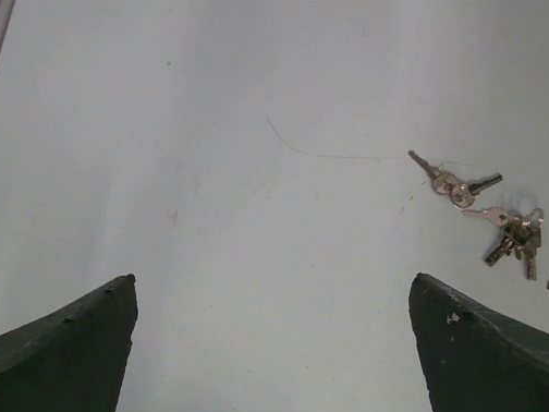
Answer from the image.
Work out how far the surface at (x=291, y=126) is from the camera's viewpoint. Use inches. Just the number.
14.6
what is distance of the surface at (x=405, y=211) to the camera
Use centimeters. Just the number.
35.2
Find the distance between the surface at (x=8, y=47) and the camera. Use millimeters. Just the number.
395
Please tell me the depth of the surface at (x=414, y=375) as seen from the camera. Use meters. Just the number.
0.323
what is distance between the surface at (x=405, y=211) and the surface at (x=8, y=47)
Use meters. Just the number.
0.351
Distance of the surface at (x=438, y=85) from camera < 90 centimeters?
yes
